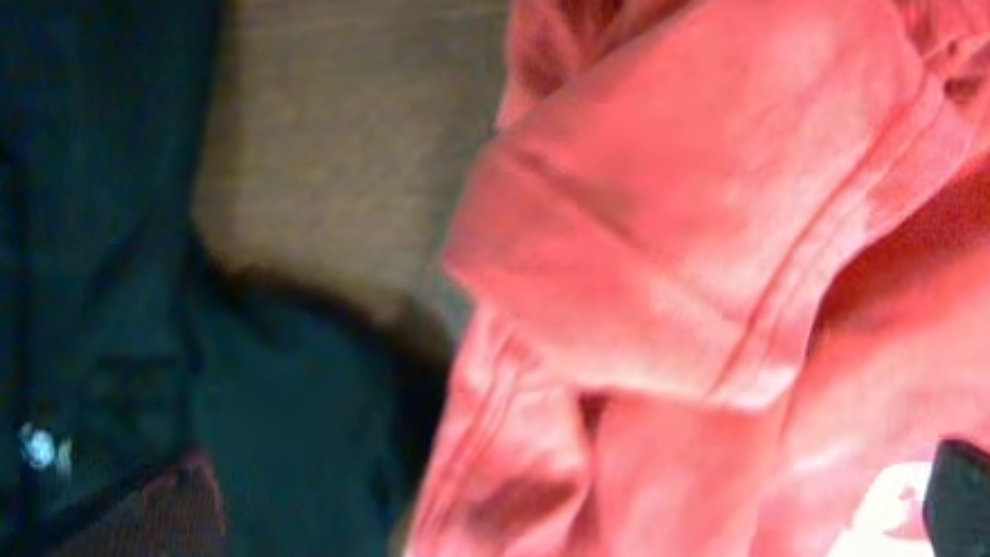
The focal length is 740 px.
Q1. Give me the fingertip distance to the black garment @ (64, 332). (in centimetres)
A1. 27.6 cm

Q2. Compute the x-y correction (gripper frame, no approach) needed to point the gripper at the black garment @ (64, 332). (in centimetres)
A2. 20.1 cm to the left, 9.2 cm down

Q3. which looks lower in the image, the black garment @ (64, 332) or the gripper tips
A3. the gripper tips

